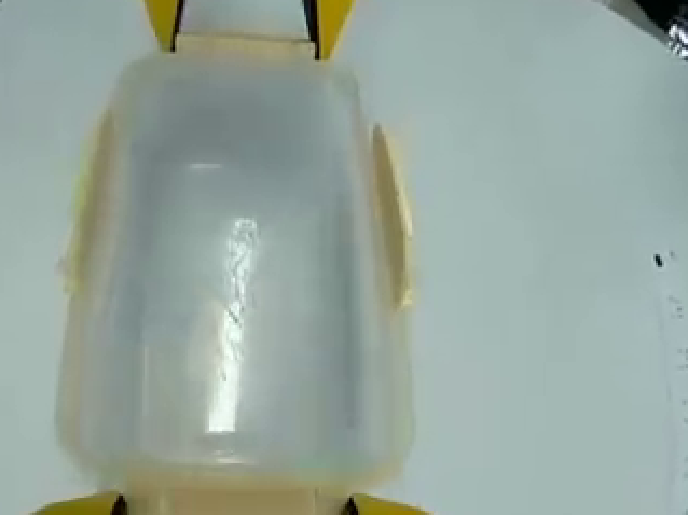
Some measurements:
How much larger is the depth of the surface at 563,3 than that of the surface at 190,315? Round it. 35 cm.
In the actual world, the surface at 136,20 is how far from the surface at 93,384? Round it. 28 cm.
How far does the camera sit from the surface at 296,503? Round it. 11 cm.
